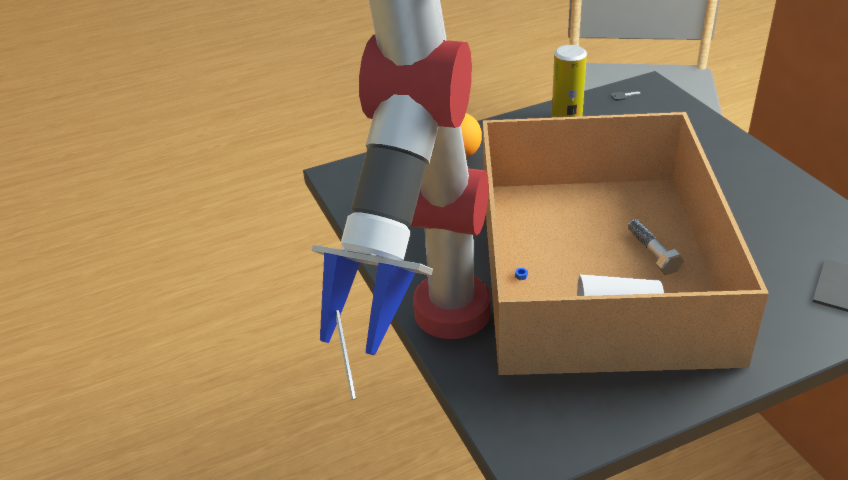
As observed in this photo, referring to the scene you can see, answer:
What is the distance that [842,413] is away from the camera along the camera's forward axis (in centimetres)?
183.9

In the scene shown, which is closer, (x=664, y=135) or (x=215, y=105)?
(x=664, y=135)

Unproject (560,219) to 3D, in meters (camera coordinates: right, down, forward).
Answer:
(0.203, -0.030, 1.272)

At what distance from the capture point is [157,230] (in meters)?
2.844

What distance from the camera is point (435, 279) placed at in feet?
3.483

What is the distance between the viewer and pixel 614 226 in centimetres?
125.2

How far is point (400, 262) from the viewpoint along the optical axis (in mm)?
716

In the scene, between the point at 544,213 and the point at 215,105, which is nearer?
the point at 544,213

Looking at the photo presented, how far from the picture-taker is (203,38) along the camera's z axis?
157.72 inches

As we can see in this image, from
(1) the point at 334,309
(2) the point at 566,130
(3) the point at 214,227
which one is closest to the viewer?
(1) the point at 334,309

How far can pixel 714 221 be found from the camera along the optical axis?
1.126 m

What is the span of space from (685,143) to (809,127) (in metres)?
0.577

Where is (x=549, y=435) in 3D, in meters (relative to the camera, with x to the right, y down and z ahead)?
(0.141, 0.220, 0.965)

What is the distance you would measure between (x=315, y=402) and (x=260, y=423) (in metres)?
0.148

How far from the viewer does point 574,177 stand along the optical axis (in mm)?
1334

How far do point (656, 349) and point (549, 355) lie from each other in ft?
0.412

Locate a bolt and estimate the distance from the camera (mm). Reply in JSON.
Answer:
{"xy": [659, 251], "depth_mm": 1166}

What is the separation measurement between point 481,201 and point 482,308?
0.512 feet
